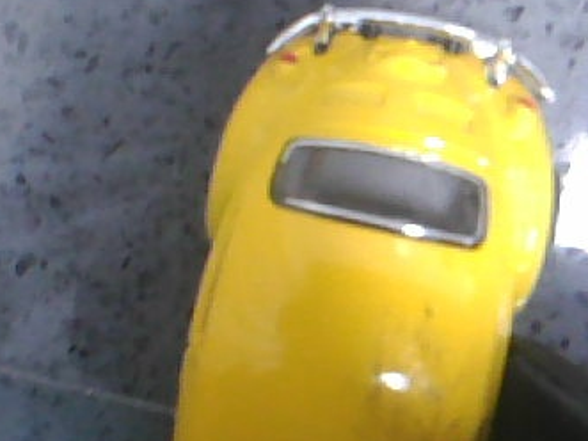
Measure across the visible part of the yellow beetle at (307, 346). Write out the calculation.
Physical size ≈ 3.3 cm
Opposite edges: (191, 322), (495, 387)
Apparent size = sqrt((495 - 191)^2 + (387 - 322)^2) = 311 px
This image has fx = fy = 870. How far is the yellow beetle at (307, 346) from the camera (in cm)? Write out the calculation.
Distance = focal length * physical size / apparent size = 870 * 3.3 / 311 = 9.2 cm
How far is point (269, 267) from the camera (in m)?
0.09
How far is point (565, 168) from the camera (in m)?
0.12
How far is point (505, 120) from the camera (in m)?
0.10
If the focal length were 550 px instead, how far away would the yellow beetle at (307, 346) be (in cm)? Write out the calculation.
Distance = focal length * physical size / apparent size = 550 * 3.3 / 311 = 5.8 cm
